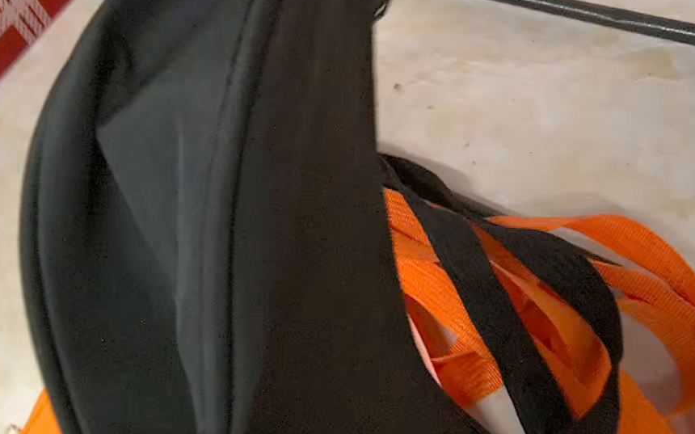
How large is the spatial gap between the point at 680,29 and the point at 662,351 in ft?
0.73

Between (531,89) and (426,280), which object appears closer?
(426,280)

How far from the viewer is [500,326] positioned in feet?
1.08

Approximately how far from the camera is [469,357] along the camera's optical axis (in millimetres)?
355

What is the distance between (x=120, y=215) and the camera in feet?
0.34

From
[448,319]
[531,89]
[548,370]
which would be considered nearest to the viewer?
[548,370]

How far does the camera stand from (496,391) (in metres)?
0.36

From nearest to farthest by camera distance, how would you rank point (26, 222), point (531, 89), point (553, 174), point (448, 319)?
point (26, 222) → point (448, 319) → point (553, 174) → point (531, 89)

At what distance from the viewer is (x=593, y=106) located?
44.4cm

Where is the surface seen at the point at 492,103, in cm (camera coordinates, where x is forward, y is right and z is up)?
(45.9, 10.4, 8.4)

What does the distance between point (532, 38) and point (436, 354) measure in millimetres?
260

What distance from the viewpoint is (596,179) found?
418 mm

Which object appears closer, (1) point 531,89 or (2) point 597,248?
(2) point 597,248

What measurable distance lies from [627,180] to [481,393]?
166 mm

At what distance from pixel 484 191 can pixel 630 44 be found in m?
0.16

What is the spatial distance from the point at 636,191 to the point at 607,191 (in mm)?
15

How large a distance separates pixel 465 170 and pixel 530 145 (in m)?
0.05

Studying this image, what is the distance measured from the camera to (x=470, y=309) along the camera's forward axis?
1.099ft

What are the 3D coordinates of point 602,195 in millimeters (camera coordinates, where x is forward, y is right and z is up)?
(412, 158, 15)

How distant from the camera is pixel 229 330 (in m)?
0.09

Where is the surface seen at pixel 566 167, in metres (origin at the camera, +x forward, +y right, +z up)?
(0.425, 0.141, 0.034)

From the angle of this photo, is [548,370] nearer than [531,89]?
Yes

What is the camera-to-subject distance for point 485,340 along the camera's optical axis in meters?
0.33
